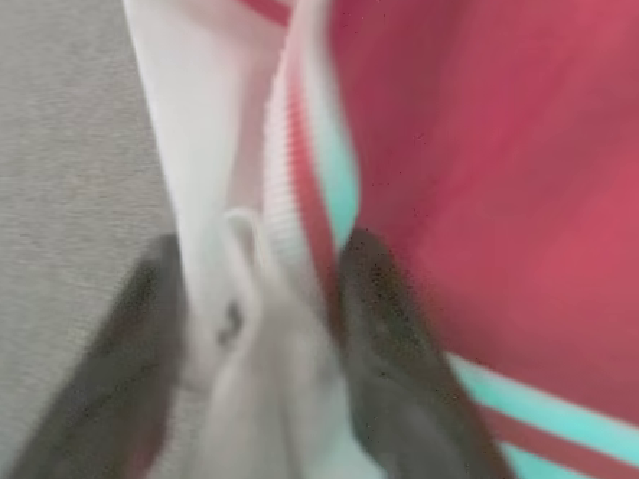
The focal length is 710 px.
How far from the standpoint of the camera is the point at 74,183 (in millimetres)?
236

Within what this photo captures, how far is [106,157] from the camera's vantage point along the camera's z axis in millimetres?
228

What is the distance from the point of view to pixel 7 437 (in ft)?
0.773

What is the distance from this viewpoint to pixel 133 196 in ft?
0.703

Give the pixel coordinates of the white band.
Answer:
[251, 315]
